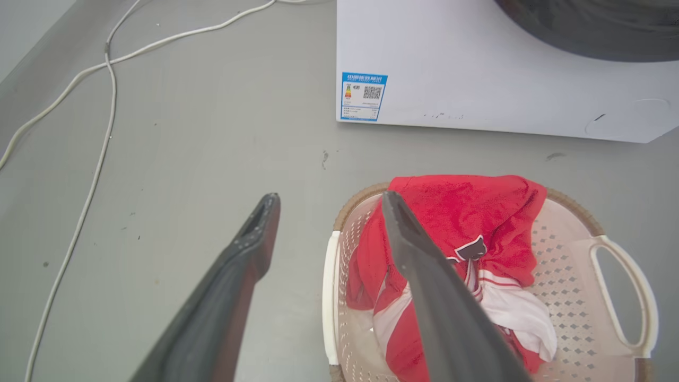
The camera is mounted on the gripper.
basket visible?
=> Yes
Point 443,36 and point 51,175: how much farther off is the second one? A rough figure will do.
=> 18 centimetres
